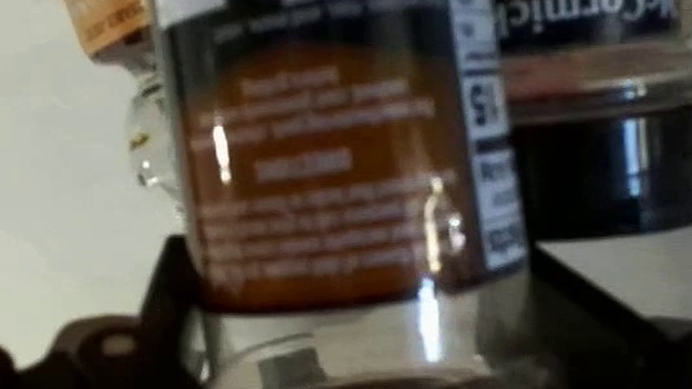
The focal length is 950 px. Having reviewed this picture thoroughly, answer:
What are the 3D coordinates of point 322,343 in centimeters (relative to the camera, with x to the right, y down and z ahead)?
(-0.3, 1.9, 12.3)

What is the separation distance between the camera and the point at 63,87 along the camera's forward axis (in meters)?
0.607

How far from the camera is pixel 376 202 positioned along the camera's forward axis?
0.121 metres

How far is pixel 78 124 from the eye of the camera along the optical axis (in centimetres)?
61.3

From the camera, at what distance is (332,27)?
120 millimetres

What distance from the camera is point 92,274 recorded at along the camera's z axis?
0.642 metres

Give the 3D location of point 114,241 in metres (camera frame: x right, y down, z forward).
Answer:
(-0.157, 0.032, 0.626)

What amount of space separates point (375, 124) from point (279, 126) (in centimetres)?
1.2

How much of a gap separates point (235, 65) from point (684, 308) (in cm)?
41.4

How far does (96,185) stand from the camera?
62.1 centimetres

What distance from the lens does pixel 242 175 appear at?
0.405ft

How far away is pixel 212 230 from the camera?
0.128m

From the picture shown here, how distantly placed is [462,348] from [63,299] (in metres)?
0.575

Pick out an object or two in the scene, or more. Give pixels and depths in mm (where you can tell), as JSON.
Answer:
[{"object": "spice bottle", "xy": [331, 58], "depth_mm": 120}, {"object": "McCormick bottle", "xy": [588, 5]}]

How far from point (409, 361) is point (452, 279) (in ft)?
0.038
